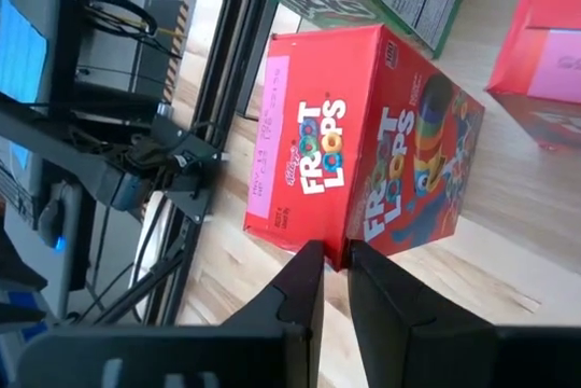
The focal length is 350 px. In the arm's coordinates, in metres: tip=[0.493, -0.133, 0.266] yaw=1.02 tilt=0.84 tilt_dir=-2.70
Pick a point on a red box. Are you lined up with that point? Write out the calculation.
Red box: pixel (369, 122)
Spot straight below the gripper: (335, 256)
Offset right in the picture ~ 0.014 m
Offset up in the picture ~ 0.040 m
Picture right, in the arm's axes = (cos(yaw), sin(yaw)) = (cos(1.02), sin(1.02)) = (0.523, 0.852)
Picture up, in the arm's axes = (-sin(yaw), cos(yaw)) = (-0.852, 0.523)
Move = offset right * picture right + offset up * picture up = 0.014 * (0.523, 0.852) + 0.040 * (-0.852, 0.523) = (-0.027, 0.033) m
Target = tip + move = (0.493, -0.133) + (-0.027, 0.033) = (0.466, -0.100) m
Distance to move = sqrt((-0.027)**2 + 0.033**2) = 0.043 m
Lined up (within 0.02 m)? 0.043 >= 0.02, so no
